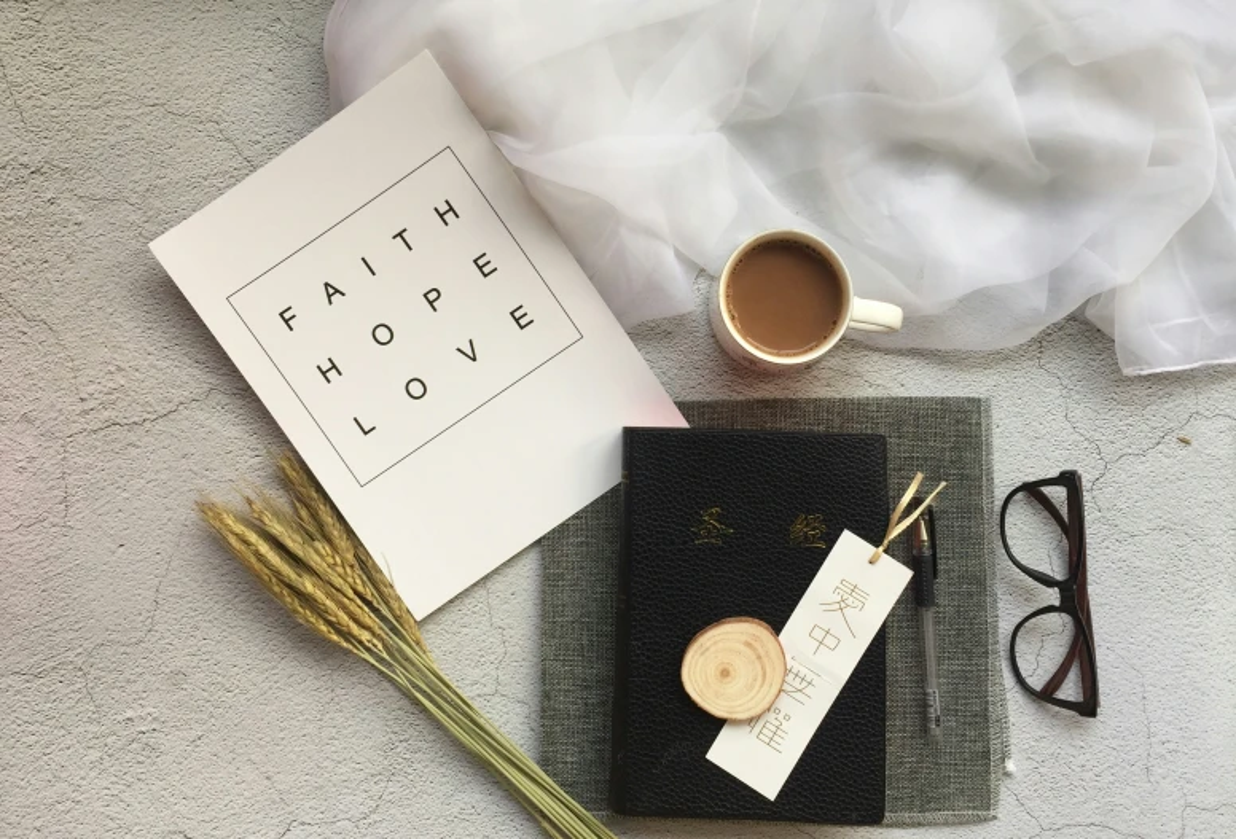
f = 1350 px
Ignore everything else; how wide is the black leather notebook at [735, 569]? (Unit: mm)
154 millimeters or so.
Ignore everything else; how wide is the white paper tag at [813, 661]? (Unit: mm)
44 millimeters or so.
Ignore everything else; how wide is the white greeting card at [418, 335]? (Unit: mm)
201 millimeters or so.
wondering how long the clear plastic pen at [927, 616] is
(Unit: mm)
Maybe 137 millimeters.
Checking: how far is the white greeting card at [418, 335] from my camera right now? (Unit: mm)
Roughly 820 millimeters from the viewpoint.
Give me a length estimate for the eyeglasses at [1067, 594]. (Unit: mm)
It measures roughly 141 millimeters.
